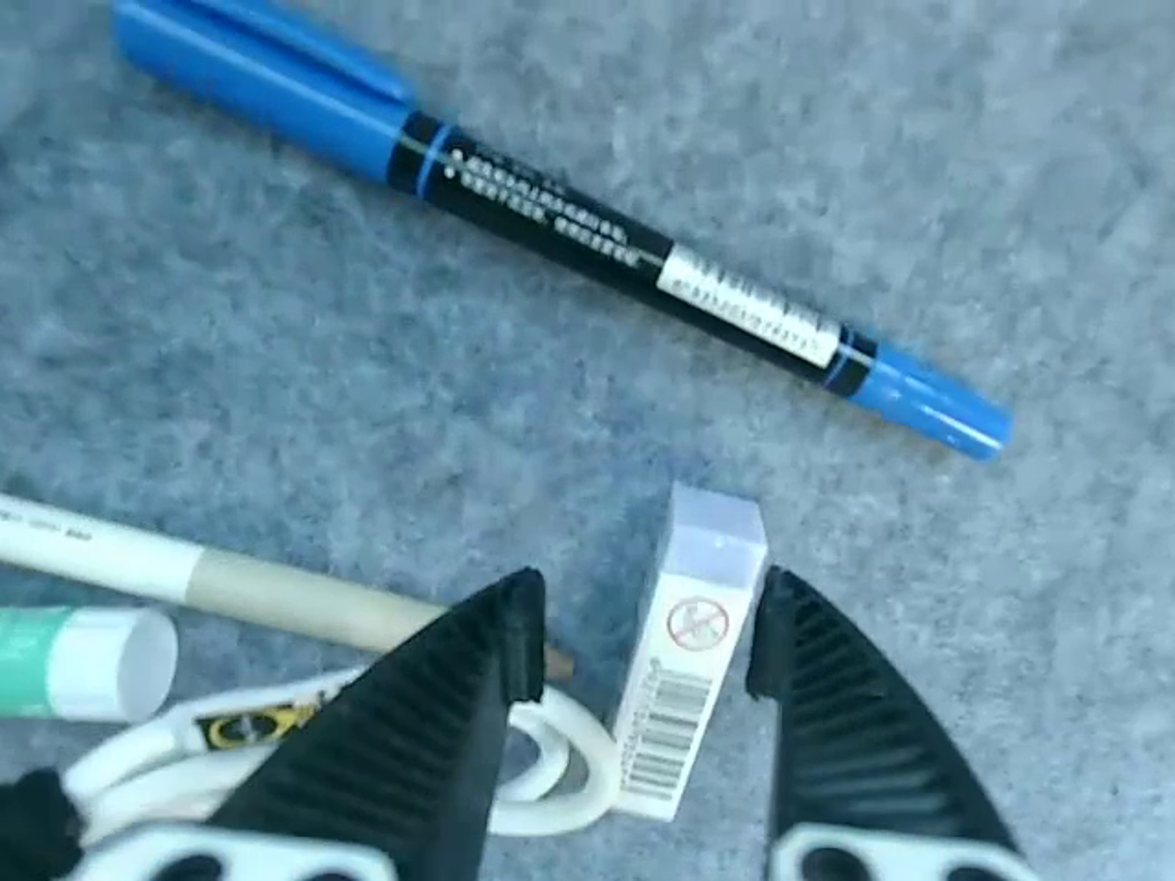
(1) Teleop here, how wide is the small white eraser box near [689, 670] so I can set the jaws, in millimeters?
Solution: 16mm
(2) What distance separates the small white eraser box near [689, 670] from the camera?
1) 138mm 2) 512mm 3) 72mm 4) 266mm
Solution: 1
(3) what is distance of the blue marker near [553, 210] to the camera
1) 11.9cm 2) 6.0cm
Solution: 1
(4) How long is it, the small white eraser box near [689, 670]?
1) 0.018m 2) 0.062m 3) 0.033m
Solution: 2
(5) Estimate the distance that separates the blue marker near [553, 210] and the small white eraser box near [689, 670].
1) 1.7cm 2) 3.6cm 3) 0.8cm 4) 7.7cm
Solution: 4
